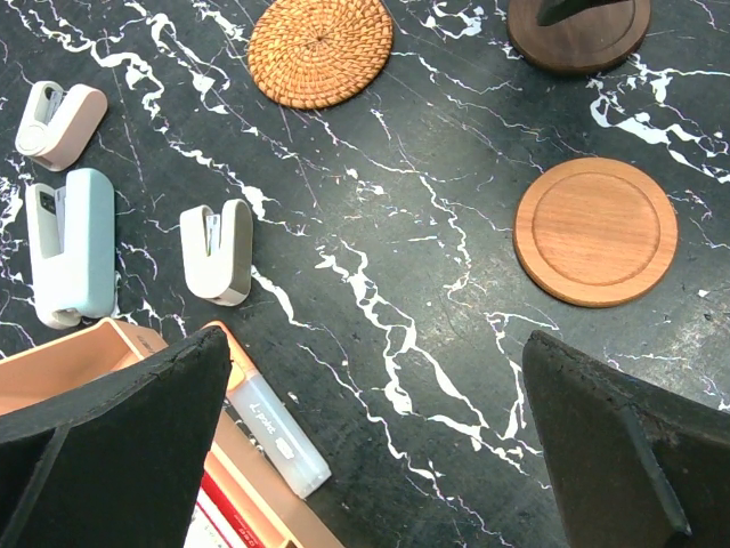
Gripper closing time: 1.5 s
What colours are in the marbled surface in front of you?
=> Black with white veins
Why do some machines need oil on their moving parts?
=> Oil reduces friction, so the parts move smoothly and wear out more slowly.
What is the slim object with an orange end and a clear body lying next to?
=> It is lying next to the peach-coloured box.
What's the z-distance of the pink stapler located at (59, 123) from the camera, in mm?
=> ~358 mm.
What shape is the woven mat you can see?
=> Round
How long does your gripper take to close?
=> 1.5 seconds
